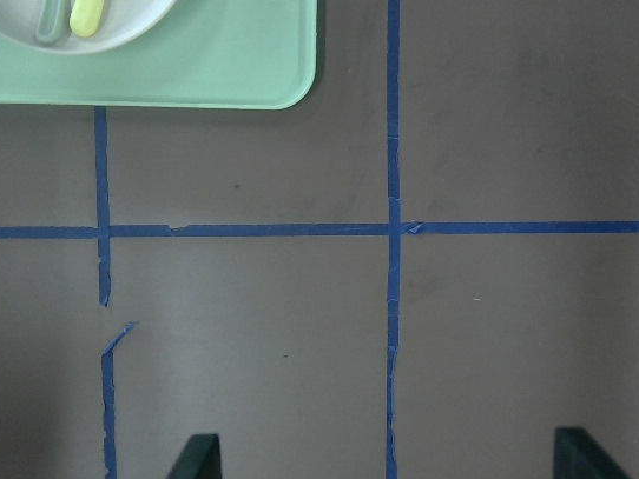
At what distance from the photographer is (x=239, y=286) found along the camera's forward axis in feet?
1.529

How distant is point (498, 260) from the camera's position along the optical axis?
461 mm

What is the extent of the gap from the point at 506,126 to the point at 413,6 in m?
0.126

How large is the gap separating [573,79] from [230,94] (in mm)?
286

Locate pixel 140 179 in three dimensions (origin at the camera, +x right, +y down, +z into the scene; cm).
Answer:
(-14.8, -5.0, 46.2)

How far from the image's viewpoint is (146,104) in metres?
0.449

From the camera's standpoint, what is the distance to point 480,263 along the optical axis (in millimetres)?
462

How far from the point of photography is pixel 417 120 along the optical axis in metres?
0.456

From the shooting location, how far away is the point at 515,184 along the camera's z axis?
0.458 m

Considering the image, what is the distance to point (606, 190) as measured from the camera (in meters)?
0.456

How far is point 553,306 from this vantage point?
1.519ft

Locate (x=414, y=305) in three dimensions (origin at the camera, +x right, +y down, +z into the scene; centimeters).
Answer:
(8.1, 5.7, 46.5)

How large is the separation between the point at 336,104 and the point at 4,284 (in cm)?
31.6

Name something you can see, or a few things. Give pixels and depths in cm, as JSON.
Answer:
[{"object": "plate", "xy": [139, 11], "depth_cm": 45.3}]

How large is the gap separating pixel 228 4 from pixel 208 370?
30.5 centimetres
